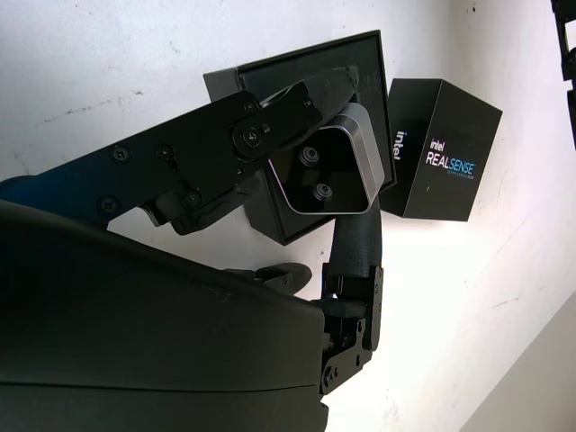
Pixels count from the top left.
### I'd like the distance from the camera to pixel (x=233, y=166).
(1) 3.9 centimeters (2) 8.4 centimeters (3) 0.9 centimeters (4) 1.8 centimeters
2

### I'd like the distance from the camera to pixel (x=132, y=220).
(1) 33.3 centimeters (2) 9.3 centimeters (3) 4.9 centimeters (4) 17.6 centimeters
4

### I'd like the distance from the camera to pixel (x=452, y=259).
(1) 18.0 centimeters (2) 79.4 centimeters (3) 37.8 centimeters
3

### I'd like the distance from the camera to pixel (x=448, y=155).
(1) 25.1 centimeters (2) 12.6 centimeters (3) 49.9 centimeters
1

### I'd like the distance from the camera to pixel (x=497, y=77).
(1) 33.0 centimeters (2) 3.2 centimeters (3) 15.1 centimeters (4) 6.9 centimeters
1

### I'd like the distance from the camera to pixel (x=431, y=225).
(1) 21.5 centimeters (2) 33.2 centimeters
2

